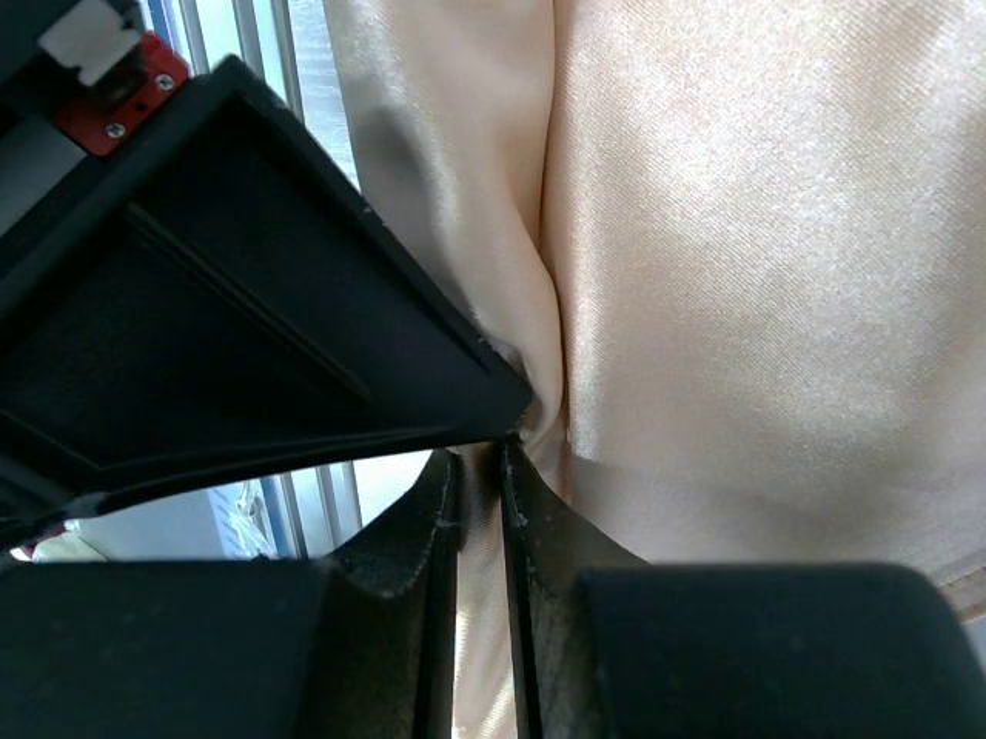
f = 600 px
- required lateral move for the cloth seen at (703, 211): right
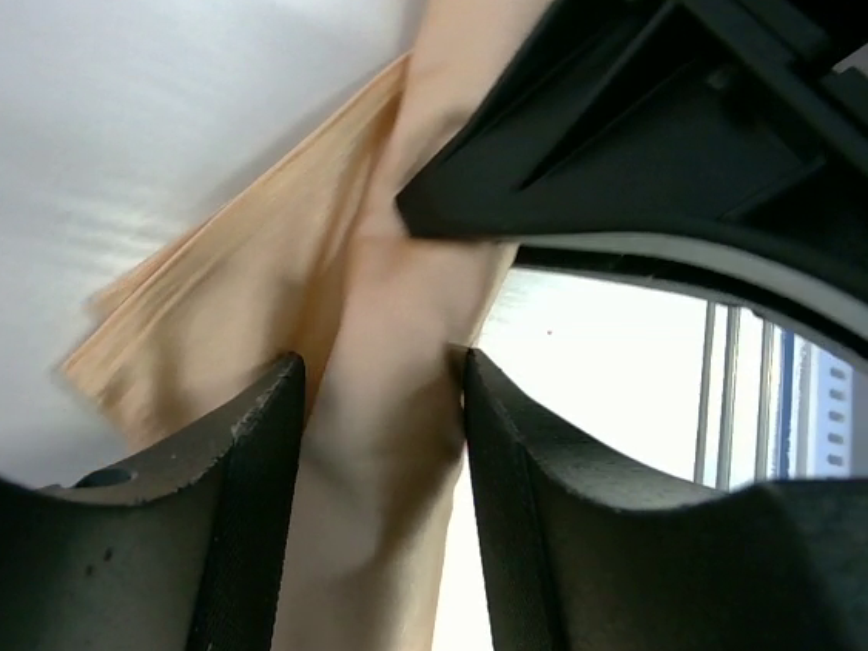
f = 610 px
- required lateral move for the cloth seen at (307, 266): left
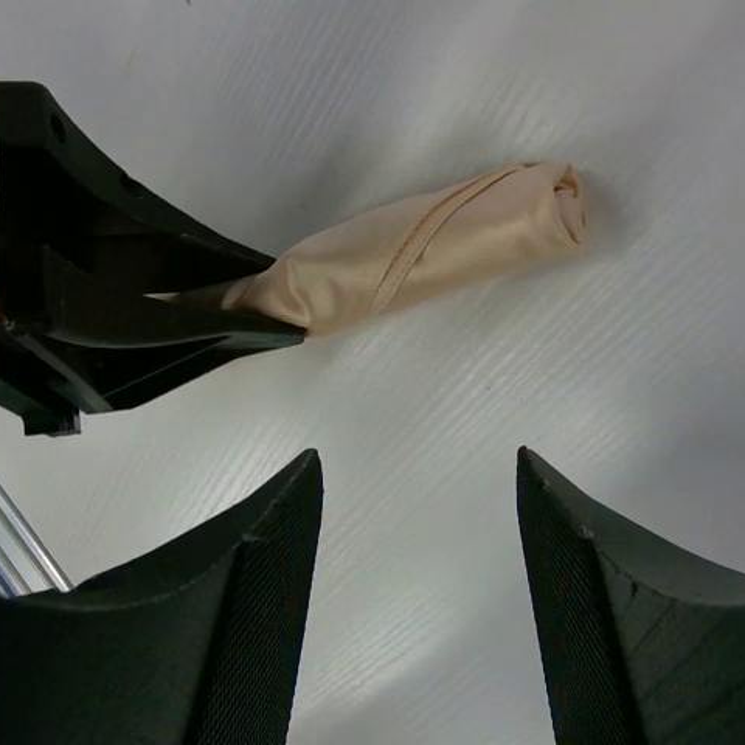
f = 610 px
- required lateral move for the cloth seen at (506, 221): right
